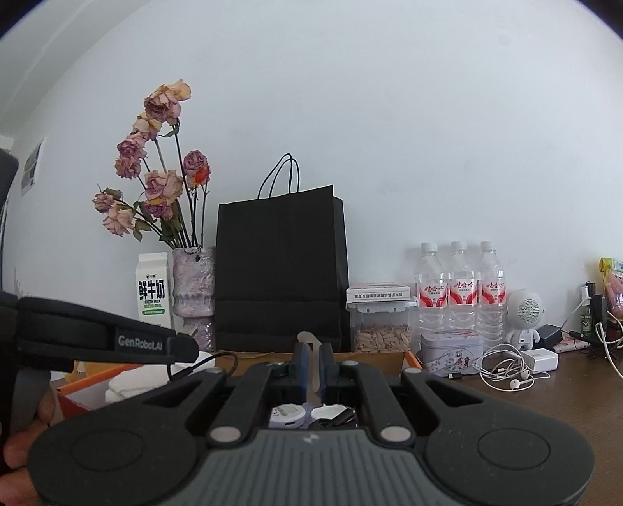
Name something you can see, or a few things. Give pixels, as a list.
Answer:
- dark brown wooden table [553,405]

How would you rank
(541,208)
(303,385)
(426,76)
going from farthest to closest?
1. (426,76)
2. (541,208)
3. (303,385)

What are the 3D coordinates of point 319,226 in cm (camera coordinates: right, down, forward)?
(1.2, -9.4, 49.7)

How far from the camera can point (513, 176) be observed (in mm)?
496

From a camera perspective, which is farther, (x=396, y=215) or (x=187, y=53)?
(x=187, y=53)

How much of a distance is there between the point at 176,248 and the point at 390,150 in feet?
1.673

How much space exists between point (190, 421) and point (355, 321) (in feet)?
1.439

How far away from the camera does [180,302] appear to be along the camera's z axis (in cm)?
57.0

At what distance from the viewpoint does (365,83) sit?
0.582 metres

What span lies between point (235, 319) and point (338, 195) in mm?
335

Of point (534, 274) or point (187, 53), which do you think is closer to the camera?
point (534, 274)

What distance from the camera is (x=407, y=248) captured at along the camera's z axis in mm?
566

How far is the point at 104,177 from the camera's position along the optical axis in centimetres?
82.5

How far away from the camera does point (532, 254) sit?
1.604 feet

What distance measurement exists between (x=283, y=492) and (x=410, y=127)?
26.85 inches

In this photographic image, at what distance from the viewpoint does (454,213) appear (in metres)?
0.538

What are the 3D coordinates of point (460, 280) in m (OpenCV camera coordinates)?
(0.278, -0.002, 0.492)

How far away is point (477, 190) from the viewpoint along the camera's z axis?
0.522 metres
